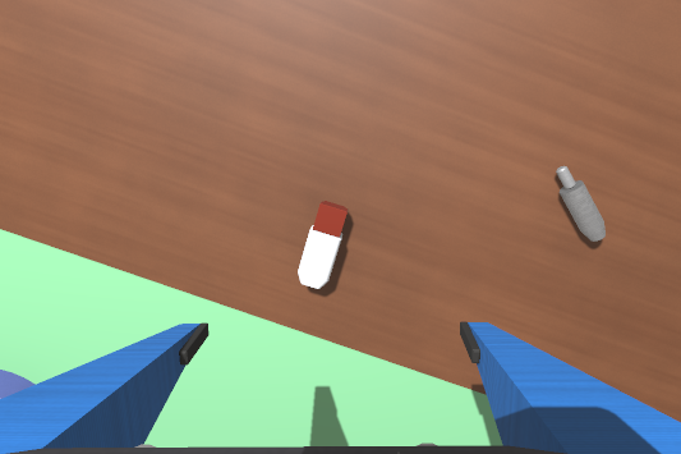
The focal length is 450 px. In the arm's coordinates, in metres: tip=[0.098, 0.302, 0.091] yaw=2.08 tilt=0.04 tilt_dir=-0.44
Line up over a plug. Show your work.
Plug: pixel (322, 244)
Spot straight below the gripper: (355, 227)
Offset right in the image ≈ -0.015 m
Offset up in the image ≈ -0.005 m
Image right, in the arm's axes = (cos(yaw), sin(yaw)) = (cos(2.08), sin(2.08)) = (-0.487, 0.873)
Image up, in the arm's axes = (-sin(yaw), cos(yaw)) = (-0.873, -0.487)
Move = offset right × image right + offset up × image up = -0.015 × (-0.487, 0.873) + (-0.005) × (-0.873, -0.487) = (0.012, -0.011) m
Target = tip + move = (0.098, 0.302) + (0.012, -0.011) = (0.110, 0.291) m
Distance to move = √(0.012² + (-0.011)²) = 0.016 m
Already lined up (within 0.02 m)? 0.016 < 0.02, so yes
